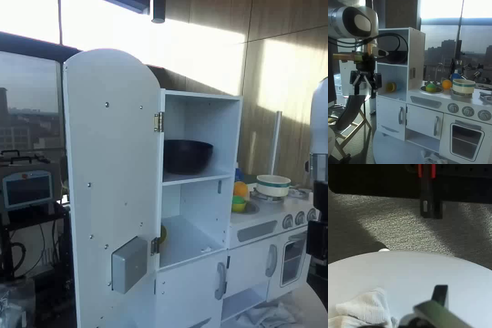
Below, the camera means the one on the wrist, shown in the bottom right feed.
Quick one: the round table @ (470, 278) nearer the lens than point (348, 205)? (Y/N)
Y.
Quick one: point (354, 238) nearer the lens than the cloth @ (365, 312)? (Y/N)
N.
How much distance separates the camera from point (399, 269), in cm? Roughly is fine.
70cm.
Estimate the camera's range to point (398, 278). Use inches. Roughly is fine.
28in.
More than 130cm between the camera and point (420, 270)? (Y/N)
N.
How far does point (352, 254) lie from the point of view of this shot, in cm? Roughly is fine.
153cm.
